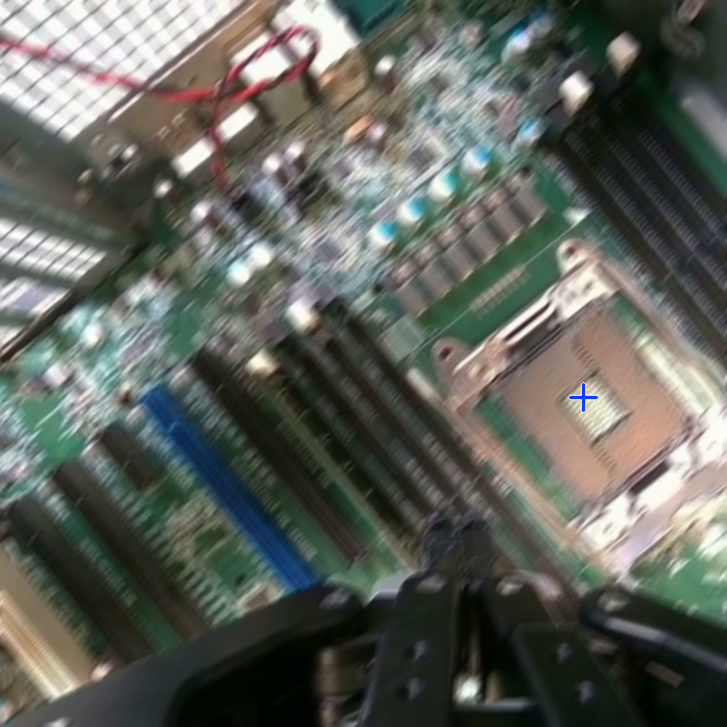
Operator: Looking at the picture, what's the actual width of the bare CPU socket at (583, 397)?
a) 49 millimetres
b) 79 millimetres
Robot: a)
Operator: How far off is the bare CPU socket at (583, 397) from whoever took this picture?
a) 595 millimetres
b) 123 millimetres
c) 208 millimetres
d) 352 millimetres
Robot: c)
